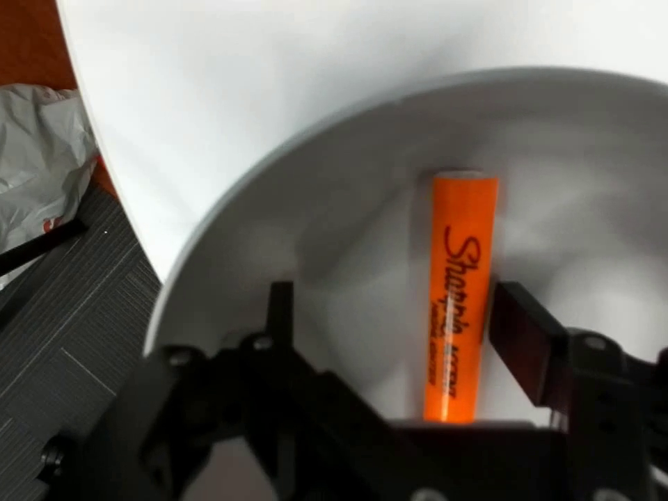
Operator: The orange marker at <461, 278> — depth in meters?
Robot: 0.163
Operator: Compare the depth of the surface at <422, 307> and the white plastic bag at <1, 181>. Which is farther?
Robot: white plastic bag at <1, 181>
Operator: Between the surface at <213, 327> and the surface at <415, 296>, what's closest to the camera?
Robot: surface at <213, 327>
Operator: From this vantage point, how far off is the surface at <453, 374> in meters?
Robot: 0.174
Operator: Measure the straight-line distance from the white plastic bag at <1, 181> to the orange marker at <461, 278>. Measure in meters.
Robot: 0.752
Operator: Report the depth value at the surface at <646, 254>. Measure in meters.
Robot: 0.162
